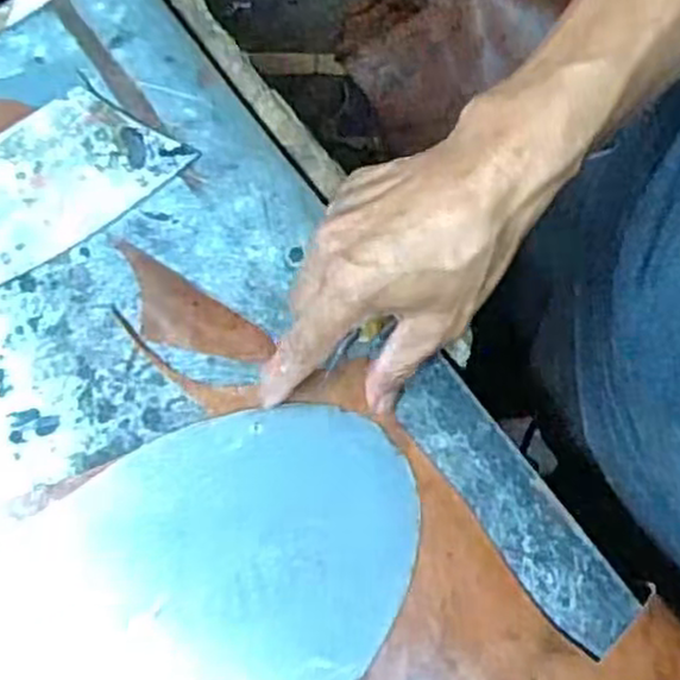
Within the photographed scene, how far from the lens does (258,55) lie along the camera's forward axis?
1480 mm

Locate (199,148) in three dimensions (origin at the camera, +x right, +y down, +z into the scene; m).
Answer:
(-0.076, -0.103, 0.450)

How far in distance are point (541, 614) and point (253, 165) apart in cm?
26.6

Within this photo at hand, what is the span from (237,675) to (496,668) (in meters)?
0.12

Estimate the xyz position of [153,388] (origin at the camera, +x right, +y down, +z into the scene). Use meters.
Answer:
(-0.092, 0.024, 0.425)

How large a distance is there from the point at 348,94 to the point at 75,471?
46.43 inches

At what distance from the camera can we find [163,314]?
432mm

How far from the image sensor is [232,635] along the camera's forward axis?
0.40 metres

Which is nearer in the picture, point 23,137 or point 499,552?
point 499,552

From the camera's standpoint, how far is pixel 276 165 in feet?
1.47

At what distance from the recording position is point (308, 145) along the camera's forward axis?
0.46 m

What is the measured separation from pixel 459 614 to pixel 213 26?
33.9 cm

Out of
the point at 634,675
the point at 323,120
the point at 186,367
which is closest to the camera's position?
the point at 634,675

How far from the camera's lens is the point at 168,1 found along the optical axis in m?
0.47

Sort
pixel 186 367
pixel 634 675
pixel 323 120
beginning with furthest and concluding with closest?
1. pixel 323 120
2. pixel 186 367
3. pixel 634 675

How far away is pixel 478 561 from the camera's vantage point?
1.312 ft

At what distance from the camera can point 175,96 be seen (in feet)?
1.50

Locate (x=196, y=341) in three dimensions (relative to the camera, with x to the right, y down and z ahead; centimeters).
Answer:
(-7.2, 0.1, 42.8)

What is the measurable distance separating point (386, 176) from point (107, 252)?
160mm

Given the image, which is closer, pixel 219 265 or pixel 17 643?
pixel 17 643

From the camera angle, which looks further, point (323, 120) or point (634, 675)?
point (323, 120)

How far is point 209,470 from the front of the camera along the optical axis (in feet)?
1.35

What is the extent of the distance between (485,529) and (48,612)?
0.20 m
